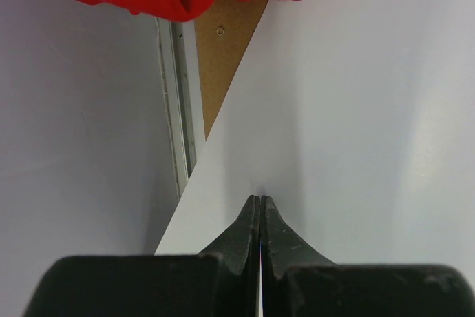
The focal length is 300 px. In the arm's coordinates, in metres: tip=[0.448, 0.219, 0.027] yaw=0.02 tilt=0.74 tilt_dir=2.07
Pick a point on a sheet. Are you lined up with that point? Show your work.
Sheet: at (392, 138)
Spot straight below the gripper: (262, 203)
Offset right in the image ≈ 0.057 m
Offset up in the image ≈ 0.036 m
Image right, in the arm's axes = (cos(yaw), sin(yaw)) = (cos(0.02), sin(0.02)) = (1.000, 0.020)
Image up, in the arm's axes = (-sin(yaw), cos(yaw)) = (-0.020, 1.000)
Move = offset right × image right + offset up × image up = 0.057 × (1.000, 0.020) + 0.036 × (-0.020, 1.000) = (0.056, 0.037) m
New position = tip + move = (0.448, 0.219) + (0.056, 0.037) = (0.504, 0.256) m
Length of the move = √(0.056² + 0.037²) = 0.067 m
Lined up (within 0.02 m)? 0.067 ≥ 0.02, so no
